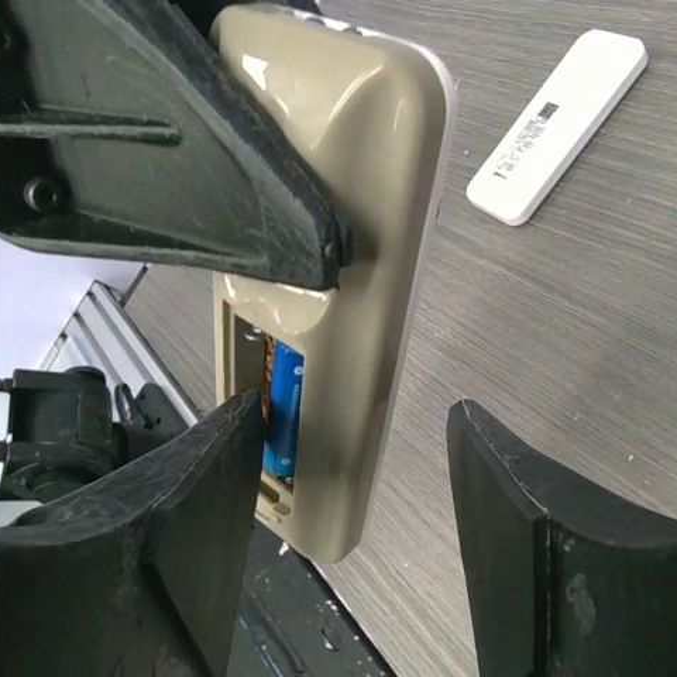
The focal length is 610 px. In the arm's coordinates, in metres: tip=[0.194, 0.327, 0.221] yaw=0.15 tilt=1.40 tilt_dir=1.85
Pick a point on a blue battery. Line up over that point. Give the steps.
Blue battery: at (289, 360)
Going straight down, the gripper lands at: (353, 409)
Error right in the picture: about 0.004 m
Error up in the picture: about 0.001 m
Picture right, in the arm's axes = (cos(yaw), sin(yaw)) = (cos(0.15), sin(0.15)) = (0.989, 0.149)
Picture up, in the arm's axes = (-sin(yaw), cos(yaw)) = (-0.149, 0.989)
Move = error right * picture right + error up * picture up = 0.004 * (0.989, 0.149) + 0.001 * (-0.149, 0.989) = (0.004, 0.002) m
New position = tip + move = (0.194, 0.327) + (0.004, 0.002) = (0.198, 0.329) m
Length of the move = sqrt(0.004^2 + 0.002^2) = 0.004 m
Lined up before moving (within 0.02 m)? 0.004 < 0.02, so yes
